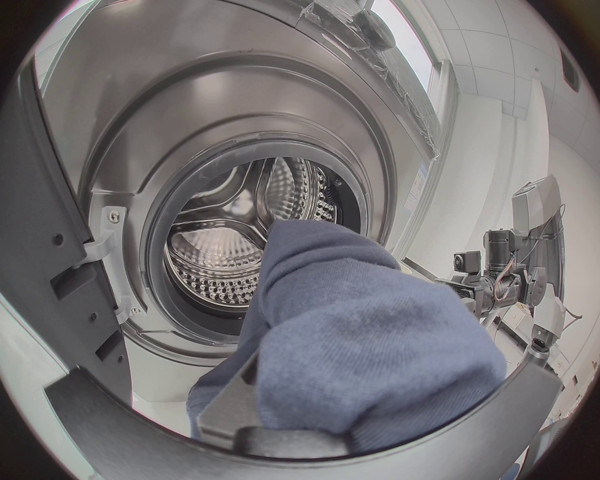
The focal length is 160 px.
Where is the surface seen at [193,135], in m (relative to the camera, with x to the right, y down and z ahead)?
(-0.086, -0.084, 0.104)

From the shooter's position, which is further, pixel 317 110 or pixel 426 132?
pixel 426 132

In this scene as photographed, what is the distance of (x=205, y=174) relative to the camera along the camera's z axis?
120 mm

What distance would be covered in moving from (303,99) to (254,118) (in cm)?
5.3

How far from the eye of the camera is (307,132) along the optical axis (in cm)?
15.0

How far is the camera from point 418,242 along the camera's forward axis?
205.9 cm

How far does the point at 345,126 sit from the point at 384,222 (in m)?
0.199

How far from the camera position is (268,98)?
4.52 inches

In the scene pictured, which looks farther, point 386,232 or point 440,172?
point 440,172

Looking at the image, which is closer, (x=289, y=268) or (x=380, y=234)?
(x=289, y=268)

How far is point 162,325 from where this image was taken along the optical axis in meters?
0.159

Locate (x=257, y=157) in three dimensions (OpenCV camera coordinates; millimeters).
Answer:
(-38, -74, 135)

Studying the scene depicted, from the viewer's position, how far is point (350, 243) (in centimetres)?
8.0

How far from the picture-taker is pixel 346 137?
172mm

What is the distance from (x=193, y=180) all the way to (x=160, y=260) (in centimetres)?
8.6

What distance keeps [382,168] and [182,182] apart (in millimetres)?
258

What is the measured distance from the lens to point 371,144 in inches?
7.49

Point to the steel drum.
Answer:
(230,250)
